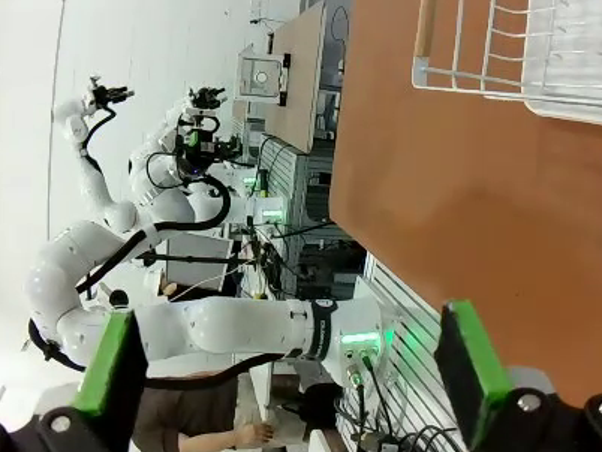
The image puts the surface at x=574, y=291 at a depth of 45.8 cm.
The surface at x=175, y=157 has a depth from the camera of 117.3 cm.
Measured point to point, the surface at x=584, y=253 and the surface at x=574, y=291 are 3.7 cm apart.
